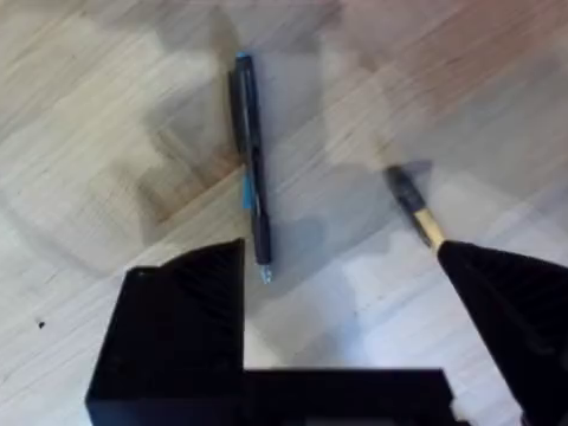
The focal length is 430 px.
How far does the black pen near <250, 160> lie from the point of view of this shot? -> 25.9 cm or so.
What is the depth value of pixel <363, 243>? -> Around 30.1 cm.
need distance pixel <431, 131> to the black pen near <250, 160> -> The distance is about 11.9 cm.
